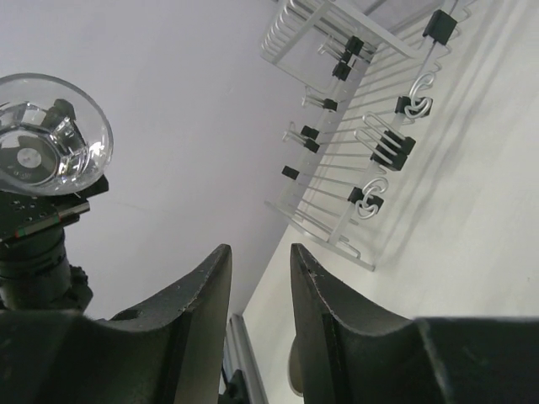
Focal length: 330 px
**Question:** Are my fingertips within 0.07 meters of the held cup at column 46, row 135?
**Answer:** nope

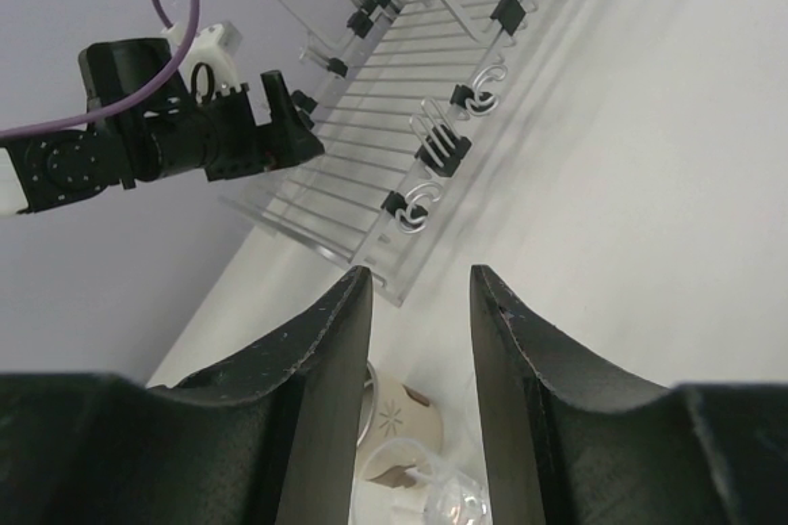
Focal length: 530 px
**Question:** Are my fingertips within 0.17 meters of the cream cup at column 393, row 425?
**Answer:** nope

